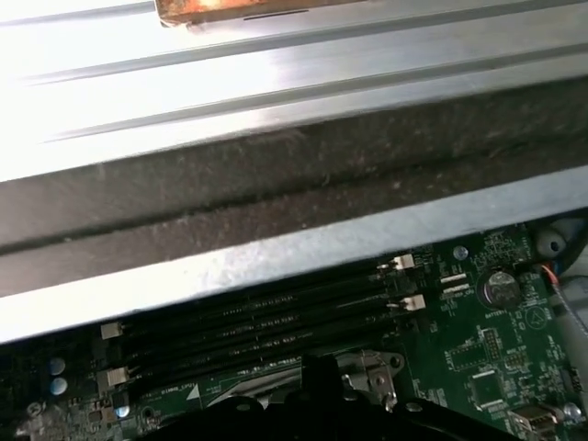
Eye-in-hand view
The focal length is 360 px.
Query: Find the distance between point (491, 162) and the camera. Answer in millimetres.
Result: 49 millimetres.
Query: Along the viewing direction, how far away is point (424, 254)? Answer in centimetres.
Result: 20.1 centimetres.
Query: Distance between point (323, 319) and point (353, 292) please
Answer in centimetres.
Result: 2.1 centimetres.
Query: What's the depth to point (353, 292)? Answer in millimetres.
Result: 191 millimetres.
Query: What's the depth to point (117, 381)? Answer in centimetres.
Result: 16.0 centimetres.
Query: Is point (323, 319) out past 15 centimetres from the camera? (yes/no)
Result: Yes.
